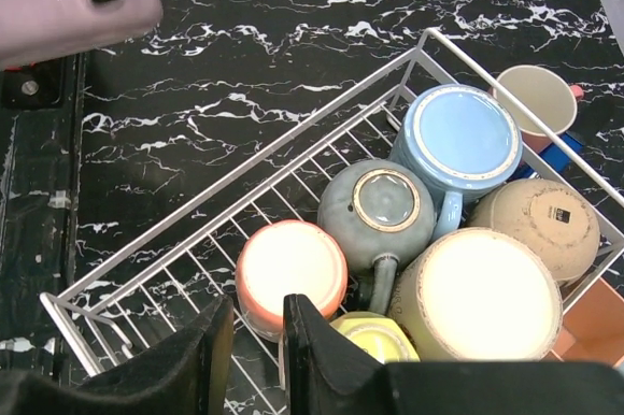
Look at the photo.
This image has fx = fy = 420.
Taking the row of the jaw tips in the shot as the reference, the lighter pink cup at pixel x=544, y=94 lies above it.
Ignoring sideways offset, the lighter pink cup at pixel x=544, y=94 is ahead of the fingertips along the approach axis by 30 cm.
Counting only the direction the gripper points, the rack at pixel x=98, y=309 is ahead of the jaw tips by 12 cm.
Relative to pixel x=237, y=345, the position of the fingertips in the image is higher.
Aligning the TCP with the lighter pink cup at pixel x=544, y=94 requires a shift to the right.
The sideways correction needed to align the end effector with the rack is 15 cm to the left.
